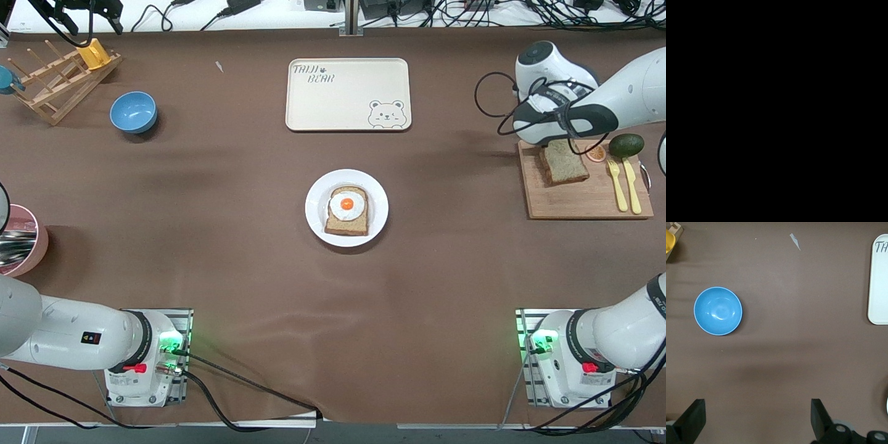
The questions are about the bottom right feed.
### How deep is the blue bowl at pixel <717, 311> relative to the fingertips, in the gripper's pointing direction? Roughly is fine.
Roughly 387 millimetres ahead of the tips.

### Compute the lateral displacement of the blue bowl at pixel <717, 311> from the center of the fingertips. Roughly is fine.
That's 148 millimetres to the left.

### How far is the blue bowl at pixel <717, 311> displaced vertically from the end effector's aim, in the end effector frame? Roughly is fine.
Nudge it 101 millimetres up.

